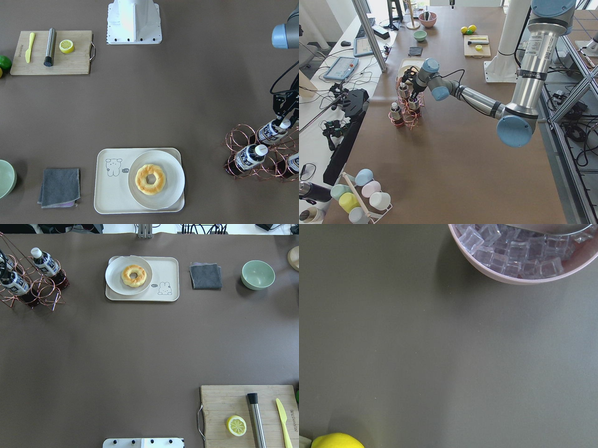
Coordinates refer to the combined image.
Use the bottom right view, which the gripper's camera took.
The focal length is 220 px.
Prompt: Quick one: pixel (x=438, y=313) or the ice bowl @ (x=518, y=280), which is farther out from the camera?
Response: pixel (x=438, y=313)

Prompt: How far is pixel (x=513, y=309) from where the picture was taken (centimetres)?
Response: 33.5 cm

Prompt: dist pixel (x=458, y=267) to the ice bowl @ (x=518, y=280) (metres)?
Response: 0.125 m

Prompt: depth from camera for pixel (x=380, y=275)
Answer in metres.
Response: 0.346 m

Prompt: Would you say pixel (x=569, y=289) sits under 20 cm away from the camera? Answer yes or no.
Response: no

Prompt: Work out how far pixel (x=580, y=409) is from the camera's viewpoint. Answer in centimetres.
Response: 32.5 cm

